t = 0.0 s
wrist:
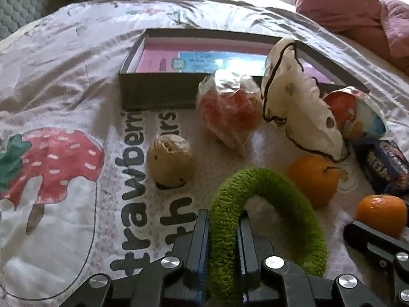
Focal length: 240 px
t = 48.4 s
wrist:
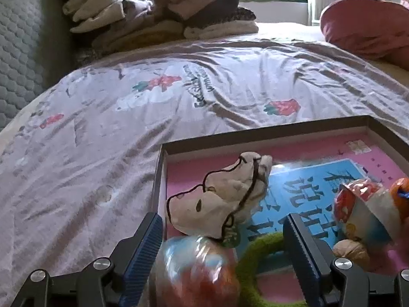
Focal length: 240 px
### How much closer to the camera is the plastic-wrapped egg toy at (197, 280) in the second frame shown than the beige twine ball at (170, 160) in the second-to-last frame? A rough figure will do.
24 millimeters

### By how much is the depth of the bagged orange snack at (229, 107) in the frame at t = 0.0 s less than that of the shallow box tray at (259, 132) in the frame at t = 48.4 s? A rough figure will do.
139 millimeters

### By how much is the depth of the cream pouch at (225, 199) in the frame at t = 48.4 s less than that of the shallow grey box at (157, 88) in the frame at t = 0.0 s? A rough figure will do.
51 millimeters

